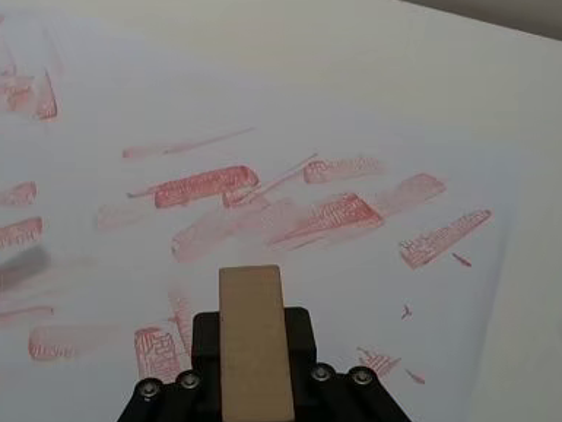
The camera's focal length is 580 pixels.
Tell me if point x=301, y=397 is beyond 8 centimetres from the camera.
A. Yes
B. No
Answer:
A. Yes
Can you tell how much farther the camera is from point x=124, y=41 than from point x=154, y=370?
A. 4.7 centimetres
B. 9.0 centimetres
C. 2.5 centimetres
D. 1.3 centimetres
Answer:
B. 9.0 centimetres
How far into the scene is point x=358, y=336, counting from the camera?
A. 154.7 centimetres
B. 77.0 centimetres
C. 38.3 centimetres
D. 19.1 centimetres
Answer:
D. 19.1 centimetres
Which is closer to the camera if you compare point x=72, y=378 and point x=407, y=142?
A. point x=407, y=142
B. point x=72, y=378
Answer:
B. point x=72, y=378
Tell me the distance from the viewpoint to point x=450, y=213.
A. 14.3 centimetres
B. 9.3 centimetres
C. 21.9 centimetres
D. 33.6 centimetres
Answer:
C. 21.9 centimetres
